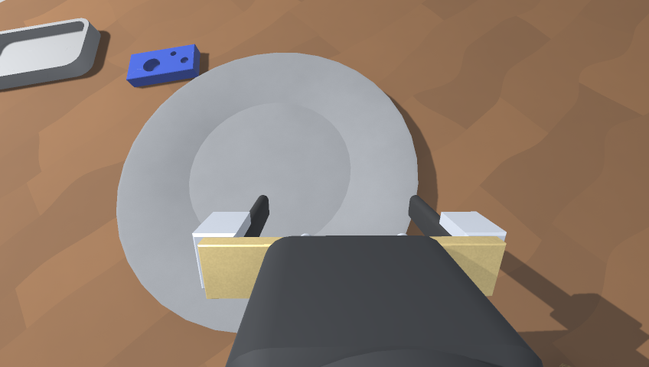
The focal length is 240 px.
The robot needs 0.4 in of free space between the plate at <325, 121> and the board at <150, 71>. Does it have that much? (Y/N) Y
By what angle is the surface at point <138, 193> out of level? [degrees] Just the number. 13
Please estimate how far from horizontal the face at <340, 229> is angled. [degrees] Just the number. 17
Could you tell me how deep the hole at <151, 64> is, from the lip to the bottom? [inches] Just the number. 0.3
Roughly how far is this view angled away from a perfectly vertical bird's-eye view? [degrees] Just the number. 22
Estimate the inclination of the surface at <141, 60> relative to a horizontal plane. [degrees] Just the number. 1
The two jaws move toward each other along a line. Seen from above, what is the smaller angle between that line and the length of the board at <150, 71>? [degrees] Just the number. 8
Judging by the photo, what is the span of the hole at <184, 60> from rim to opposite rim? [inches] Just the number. 0.4
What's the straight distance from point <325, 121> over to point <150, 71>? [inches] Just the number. 8.3
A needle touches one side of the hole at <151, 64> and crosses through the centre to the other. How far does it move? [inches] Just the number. 0.8
